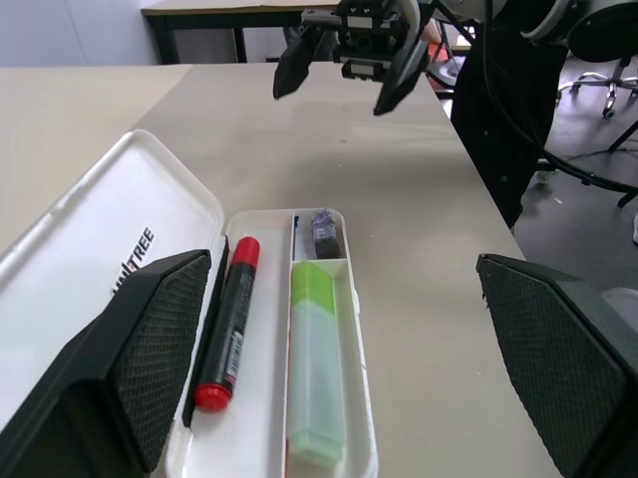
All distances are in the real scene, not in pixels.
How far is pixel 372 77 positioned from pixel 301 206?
0.393ft

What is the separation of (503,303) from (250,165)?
338 millimetres

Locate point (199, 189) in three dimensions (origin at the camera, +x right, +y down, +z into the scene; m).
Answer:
(-0.080, -0.035, 0.267)

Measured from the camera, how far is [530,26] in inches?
13.09

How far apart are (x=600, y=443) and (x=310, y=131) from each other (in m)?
0.430

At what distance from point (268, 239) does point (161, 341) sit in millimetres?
223

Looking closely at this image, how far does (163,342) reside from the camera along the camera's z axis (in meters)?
0.073

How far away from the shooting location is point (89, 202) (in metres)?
0.181

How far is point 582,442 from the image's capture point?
0.064 metres

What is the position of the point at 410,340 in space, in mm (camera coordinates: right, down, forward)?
(52, 56, 222)

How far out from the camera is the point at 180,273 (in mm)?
83

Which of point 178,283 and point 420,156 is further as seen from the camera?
point 420,156

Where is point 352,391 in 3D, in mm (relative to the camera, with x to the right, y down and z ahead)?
(17, 75, 195)

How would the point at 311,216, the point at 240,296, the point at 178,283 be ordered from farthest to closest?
the point at 311,216 > the point at 240,296 > the point at 178,283

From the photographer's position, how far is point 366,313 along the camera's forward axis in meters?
0.238

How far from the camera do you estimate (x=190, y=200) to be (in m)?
0.256

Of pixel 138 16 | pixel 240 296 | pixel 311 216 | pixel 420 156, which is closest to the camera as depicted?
pixel 240 296

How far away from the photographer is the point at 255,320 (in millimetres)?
234

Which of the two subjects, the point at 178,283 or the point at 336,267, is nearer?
the point at 178,283

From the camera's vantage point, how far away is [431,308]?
0.789ft

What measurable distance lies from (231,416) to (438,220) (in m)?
0.212

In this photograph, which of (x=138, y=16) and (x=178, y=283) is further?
(x=138, y=16)

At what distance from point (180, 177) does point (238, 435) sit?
158 millimetres
